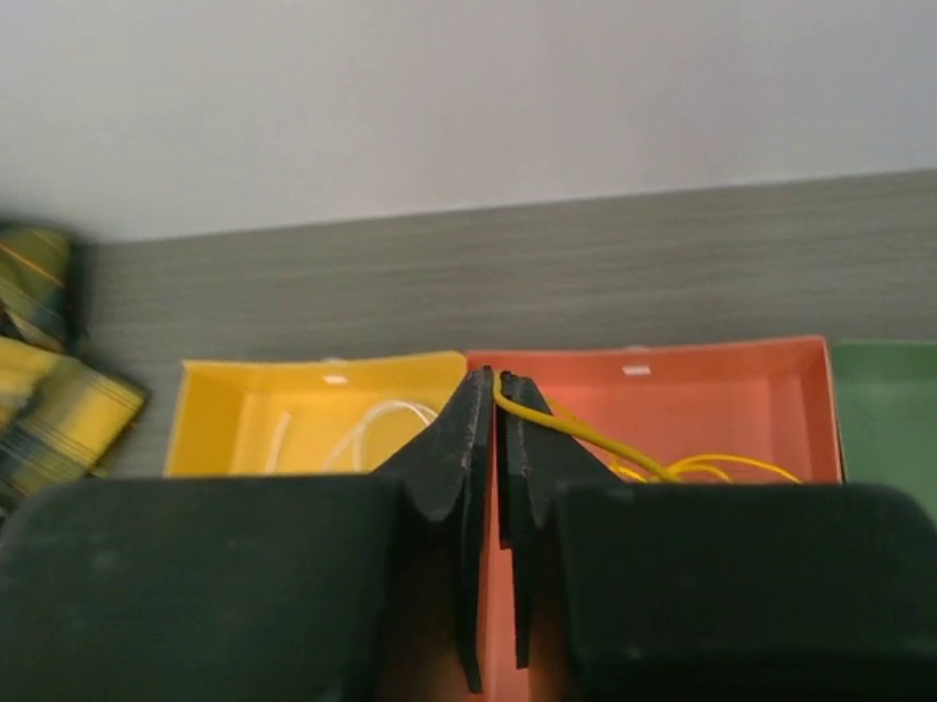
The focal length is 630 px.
Taking the yellow tray located at (249, 418) as reference, the green bin located at (928, 410) appears on the right side in the photo.
Horizontal side of the orange bin located at (746, 399) where the fingertips appear: left
